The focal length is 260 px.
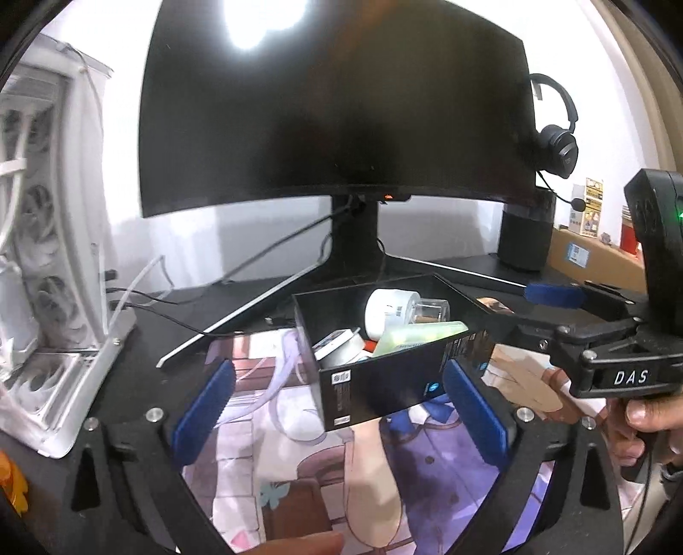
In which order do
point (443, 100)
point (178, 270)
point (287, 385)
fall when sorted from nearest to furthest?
point (287, 385)
point (443, 100)
point (178, 270)

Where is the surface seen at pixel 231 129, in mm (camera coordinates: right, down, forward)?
(-117, -168, 232)

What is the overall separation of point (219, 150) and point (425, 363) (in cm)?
29.1

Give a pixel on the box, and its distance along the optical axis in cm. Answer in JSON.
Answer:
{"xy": [383, 375], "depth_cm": 17.9}

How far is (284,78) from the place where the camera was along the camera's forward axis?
22.1cm

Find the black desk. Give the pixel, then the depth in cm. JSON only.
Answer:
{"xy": [205, 308], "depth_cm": 38.6}

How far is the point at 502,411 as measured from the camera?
0.214 feet

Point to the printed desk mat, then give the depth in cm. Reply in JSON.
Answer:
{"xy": [299, 462], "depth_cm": 16.4}

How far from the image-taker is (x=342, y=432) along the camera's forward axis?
0.191 m

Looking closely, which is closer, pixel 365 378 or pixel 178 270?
pixel 365 378

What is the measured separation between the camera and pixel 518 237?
0.477 m

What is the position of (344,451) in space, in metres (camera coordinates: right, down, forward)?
(0.004, 0.130, 0.173)

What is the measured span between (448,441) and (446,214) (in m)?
0.660

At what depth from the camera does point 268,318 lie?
1.154 feet

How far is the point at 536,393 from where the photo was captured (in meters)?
0.199

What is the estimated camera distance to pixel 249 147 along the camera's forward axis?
0.807 ft

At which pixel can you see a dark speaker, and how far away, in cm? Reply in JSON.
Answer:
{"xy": [528, 239], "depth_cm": 46.3}

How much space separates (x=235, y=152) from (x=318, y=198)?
37.3 centimetres

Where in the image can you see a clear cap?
[430,312]

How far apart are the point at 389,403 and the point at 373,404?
0.58 inches

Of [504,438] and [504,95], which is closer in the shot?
[504,438]

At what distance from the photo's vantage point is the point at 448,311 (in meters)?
0.238

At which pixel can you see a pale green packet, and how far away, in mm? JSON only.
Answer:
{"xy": [413, 336], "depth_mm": 188}
